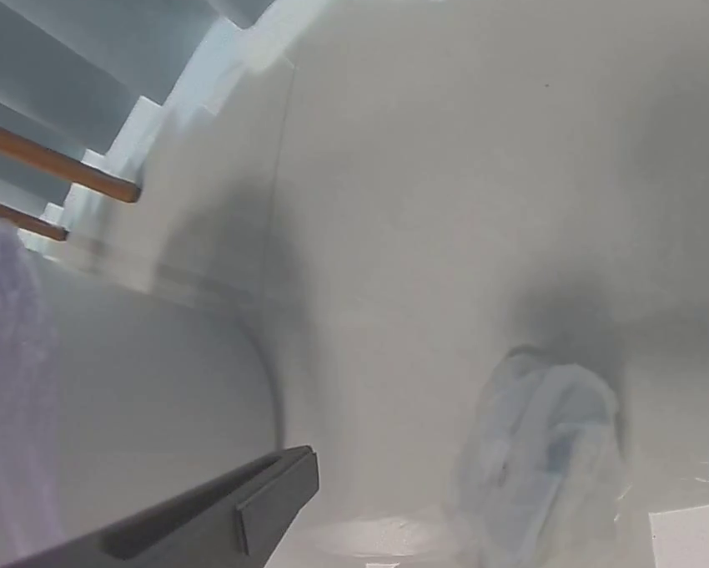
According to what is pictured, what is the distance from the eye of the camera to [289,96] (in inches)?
16.66

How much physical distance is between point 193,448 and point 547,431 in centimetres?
19.6

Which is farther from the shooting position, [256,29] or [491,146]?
[256,29]

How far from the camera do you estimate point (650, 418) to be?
16.8cm

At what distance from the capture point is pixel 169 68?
1.821 ft

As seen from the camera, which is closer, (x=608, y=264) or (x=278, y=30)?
(x=608, y=264)

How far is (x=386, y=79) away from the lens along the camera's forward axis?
338mm

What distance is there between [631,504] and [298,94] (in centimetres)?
42.4

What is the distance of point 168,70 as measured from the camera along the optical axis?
1.825 ft

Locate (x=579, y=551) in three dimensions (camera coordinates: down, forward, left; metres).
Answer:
(0.138, 0.177, -0.100)

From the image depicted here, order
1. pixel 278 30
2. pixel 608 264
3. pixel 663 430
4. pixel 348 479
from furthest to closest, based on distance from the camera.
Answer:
1. pixel 278 30
2. pixel 348 479
3. pixel 608 264
4. pixel 663 430

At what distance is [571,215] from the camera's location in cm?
21.3

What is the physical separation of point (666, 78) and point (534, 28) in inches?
4.30

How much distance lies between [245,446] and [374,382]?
0.093 m

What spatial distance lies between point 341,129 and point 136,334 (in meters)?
0.216

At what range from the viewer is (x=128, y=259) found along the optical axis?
56.2 cm

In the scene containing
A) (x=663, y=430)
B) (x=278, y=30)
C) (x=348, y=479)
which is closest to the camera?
(x=663, y=430)

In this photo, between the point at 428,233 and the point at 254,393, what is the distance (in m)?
0.159

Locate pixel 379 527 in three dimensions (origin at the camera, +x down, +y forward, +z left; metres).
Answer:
(0.148, 0.254, -0.007)

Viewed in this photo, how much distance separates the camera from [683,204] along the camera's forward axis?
174 millimetres

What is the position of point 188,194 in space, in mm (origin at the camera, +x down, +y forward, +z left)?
(-95, 492, 188)

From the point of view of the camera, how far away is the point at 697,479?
148 mm
